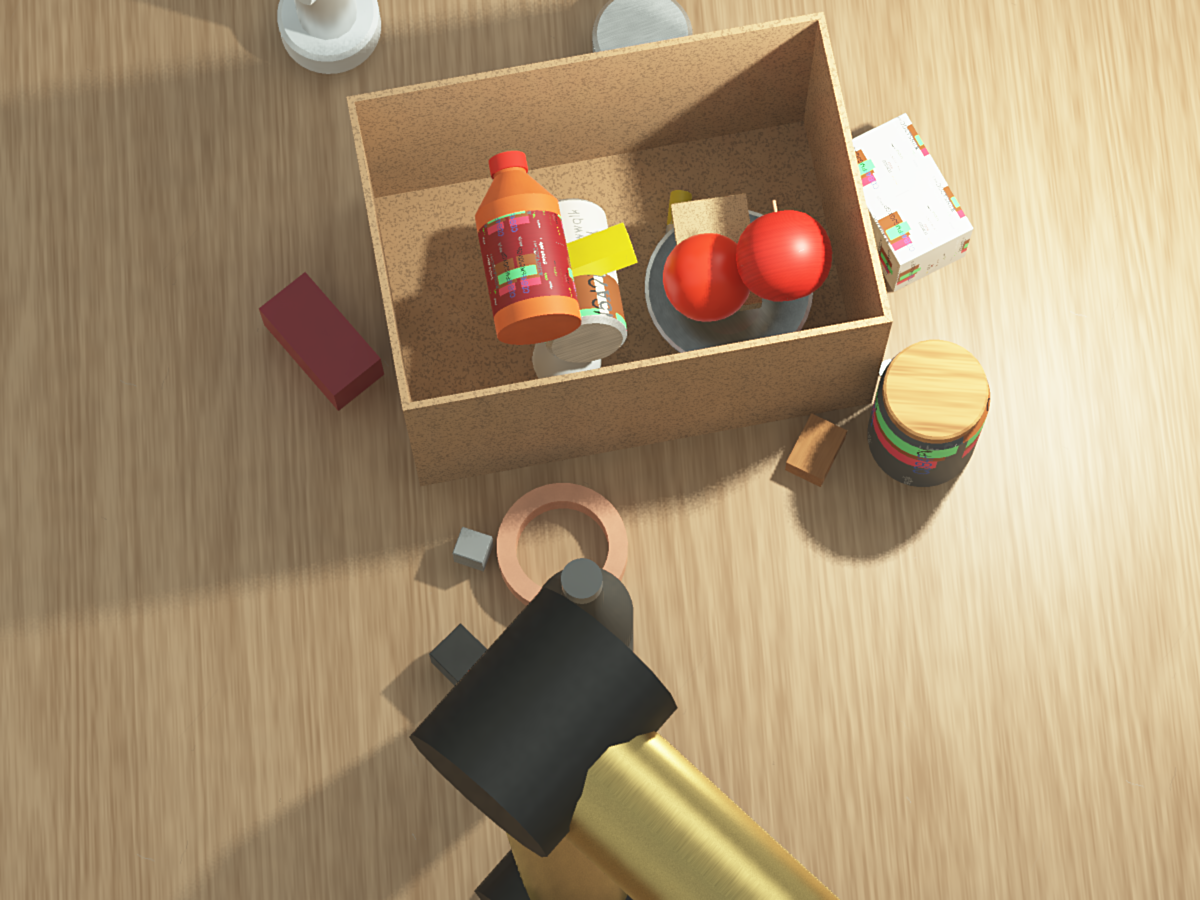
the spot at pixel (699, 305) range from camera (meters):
2.60
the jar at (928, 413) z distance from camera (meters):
2.57
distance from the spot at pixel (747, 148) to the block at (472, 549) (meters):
0.42
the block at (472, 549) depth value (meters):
2.65
